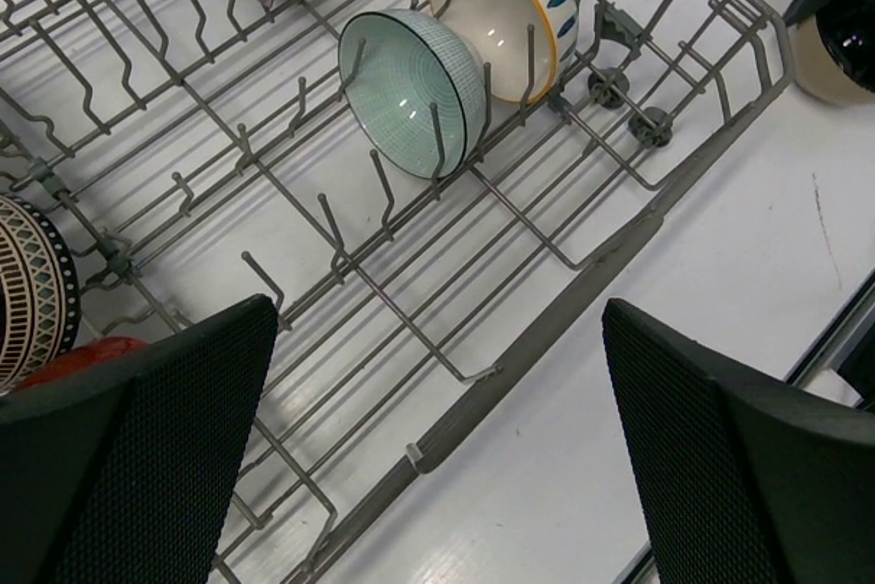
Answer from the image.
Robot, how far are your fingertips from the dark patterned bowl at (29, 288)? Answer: 24.8 centimetres
